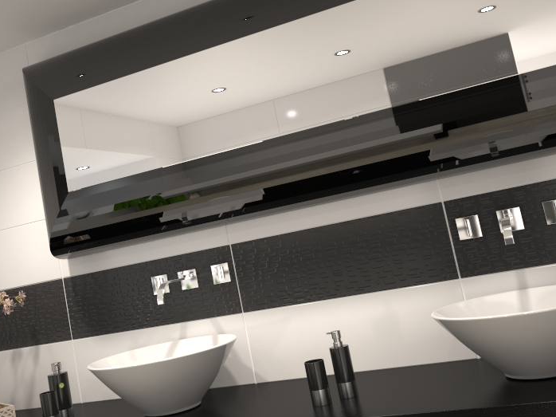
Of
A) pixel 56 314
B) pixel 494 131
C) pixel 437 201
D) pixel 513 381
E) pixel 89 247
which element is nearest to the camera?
pixel 513 381

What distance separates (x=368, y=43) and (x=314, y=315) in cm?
105

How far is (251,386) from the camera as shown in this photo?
2.81 meters

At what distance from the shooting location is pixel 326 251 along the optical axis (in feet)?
8.97

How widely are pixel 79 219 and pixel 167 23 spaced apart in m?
0.87

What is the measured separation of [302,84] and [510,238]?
2.82 ft

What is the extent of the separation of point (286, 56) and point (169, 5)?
2.47 feet

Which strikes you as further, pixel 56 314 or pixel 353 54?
pixel 56 314

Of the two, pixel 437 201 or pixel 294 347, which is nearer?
pixel 437 201

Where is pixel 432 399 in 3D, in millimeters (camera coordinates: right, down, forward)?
(438, 542, 2077)

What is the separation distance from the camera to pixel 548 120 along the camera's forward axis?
7.37 feet

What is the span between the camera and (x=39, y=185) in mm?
3223

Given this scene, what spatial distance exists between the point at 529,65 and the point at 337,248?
3.12 ft

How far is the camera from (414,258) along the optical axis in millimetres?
2618

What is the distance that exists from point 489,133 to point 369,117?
1.27 feet

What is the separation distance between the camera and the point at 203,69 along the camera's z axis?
2622 millimetres

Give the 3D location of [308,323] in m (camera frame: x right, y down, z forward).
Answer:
(0.12, 0.44, 2.77)

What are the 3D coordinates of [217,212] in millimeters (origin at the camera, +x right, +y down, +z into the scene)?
(-232, 15, 2709)

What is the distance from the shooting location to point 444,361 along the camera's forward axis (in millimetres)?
2589

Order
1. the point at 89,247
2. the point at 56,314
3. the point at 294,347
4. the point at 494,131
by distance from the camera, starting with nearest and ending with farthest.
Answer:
the point at 494,131 < the point at 294,347 < the point at 89,247 < the point at 56,314

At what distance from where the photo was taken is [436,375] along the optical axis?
238 centimetres

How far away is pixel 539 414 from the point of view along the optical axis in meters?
1.86

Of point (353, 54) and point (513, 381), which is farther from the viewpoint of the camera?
point (353, 54)
